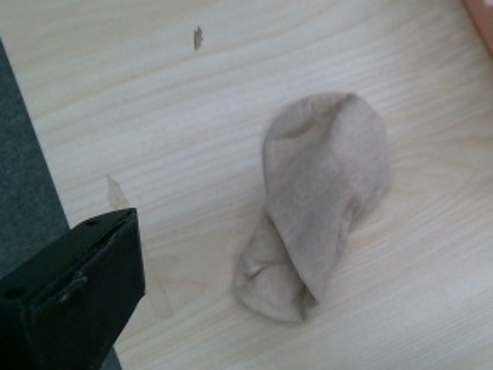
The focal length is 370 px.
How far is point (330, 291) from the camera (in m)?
0.22
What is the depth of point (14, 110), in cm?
82.1
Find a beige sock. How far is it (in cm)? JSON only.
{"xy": [326, 169], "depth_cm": 19.5}
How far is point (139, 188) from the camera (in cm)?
21.6
